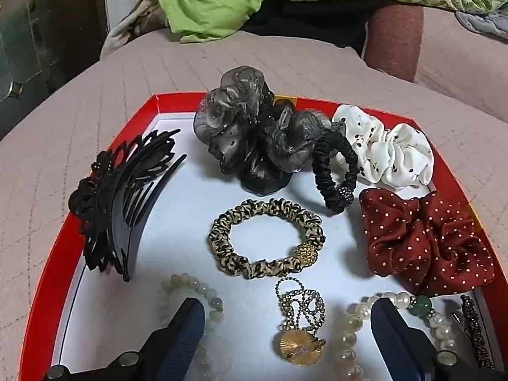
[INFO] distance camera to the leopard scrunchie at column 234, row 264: 14.6 centimetres
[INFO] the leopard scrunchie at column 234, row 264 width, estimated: 6.5 centimetres
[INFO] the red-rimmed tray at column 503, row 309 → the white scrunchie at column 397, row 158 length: 13.4 centimetres
